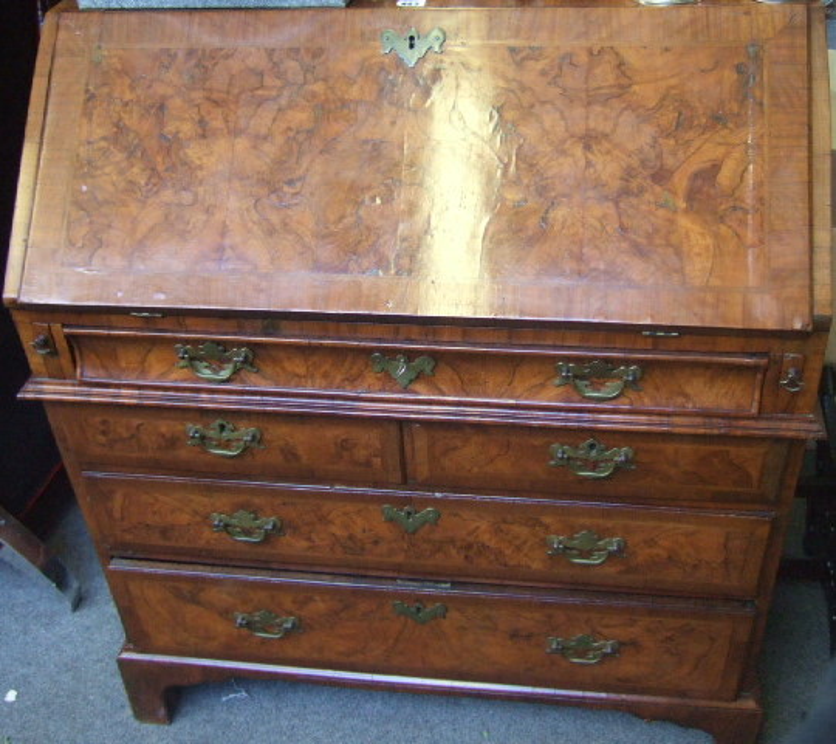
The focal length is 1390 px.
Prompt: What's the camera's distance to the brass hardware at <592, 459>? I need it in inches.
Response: It's 63.1 in away.

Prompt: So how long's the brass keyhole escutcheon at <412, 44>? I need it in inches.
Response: It's about 2.8 in long.

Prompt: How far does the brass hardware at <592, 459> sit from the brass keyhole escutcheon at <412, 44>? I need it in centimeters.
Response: About 52.1 cm.

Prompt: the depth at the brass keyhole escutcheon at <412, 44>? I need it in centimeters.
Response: Close to 160.4 cm.

